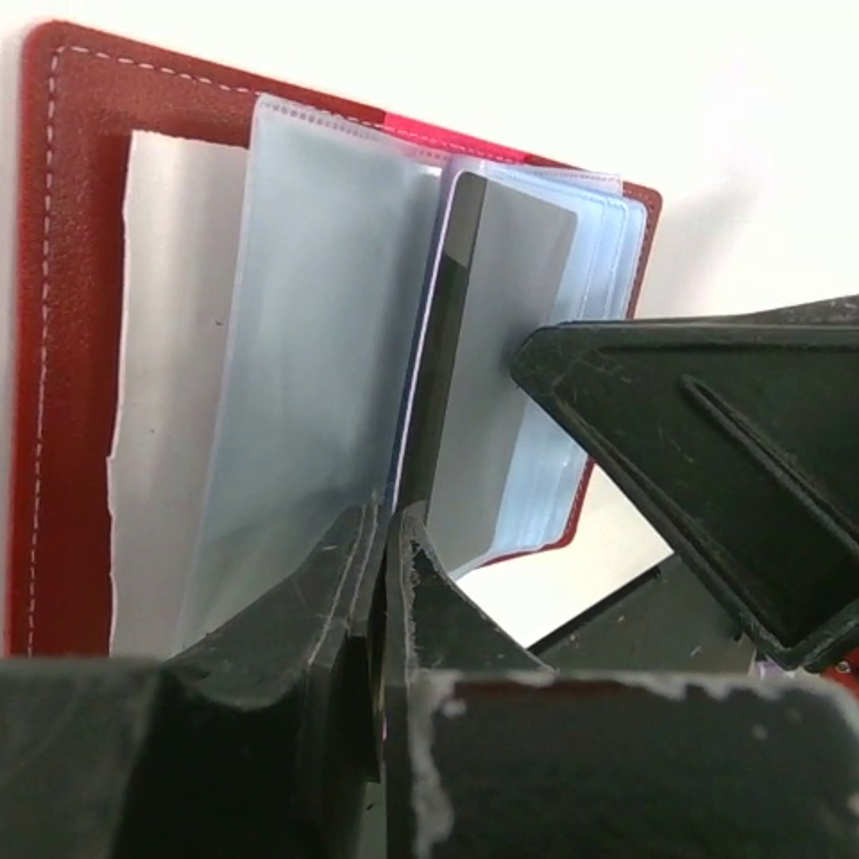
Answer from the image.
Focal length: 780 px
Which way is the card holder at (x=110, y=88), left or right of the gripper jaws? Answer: Left
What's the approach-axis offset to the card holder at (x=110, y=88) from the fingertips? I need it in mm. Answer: About 19 mm
